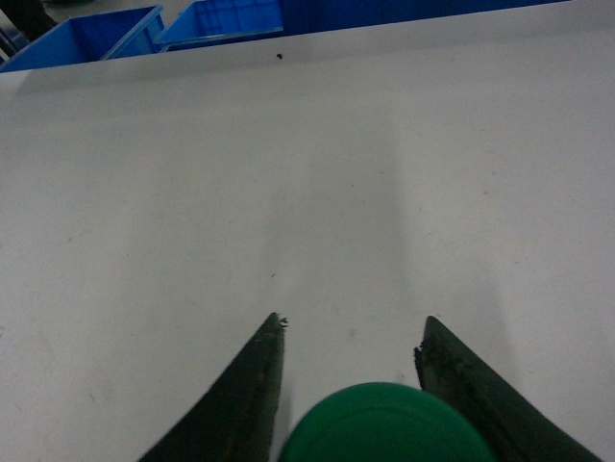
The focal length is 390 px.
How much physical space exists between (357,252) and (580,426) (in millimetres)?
97

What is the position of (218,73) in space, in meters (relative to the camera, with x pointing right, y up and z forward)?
(-0.067, 0.114, 0.266)

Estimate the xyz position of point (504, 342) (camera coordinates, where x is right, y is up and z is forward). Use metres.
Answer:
(0.069, -0.038, 0.139)

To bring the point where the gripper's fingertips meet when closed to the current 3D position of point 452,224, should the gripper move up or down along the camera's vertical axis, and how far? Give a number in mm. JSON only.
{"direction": "up", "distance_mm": 28}

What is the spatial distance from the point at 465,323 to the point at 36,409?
0.570 feet

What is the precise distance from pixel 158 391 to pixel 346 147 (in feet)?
0.477

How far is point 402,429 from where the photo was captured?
0.063m

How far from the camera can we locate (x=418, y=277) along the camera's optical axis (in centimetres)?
15.9

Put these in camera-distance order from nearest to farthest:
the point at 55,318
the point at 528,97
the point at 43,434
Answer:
the point at 43,434 → the point at 55,318 → the point at 528,97

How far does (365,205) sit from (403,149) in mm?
40

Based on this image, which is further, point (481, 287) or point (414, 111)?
point (414, 111)

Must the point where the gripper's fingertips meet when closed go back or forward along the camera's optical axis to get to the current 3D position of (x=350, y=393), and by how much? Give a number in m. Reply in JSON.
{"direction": "back", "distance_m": 0.030}

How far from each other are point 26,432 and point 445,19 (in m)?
0.317

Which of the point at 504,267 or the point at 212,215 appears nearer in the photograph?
the point at 504,267

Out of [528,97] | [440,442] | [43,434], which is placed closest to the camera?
[440,442]

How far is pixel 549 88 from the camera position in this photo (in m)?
0.207

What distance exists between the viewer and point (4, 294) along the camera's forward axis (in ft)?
0.627

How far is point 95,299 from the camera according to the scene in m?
0.179

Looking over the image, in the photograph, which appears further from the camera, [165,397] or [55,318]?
[55,318]

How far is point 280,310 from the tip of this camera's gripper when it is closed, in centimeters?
6.4

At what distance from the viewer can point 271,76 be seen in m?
0.254

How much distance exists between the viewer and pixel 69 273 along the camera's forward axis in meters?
0.191

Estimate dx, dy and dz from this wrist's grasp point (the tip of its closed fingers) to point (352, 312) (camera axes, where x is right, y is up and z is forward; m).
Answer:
(0.006, -0.007, 0.054)

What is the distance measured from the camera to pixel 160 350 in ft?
0.523

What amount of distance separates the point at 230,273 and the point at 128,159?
114mm

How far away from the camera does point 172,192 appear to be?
210mm

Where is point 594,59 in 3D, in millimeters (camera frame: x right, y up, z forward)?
(155, 99, 213)
